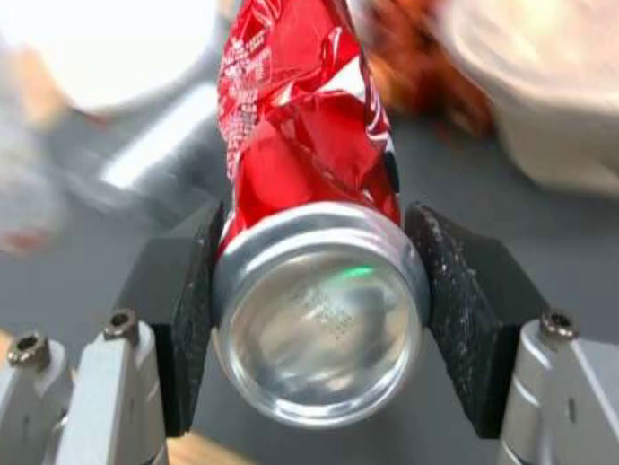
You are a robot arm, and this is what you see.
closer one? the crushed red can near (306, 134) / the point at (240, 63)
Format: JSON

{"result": "crushed red can near (306, 134)"}

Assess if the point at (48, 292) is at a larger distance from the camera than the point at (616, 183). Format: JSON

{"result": true}

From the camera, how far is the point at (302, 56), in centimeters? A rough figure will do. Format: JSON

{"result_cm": 14}

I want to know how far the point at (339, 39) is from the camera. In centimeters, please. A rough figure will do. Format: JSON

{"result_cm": 15}

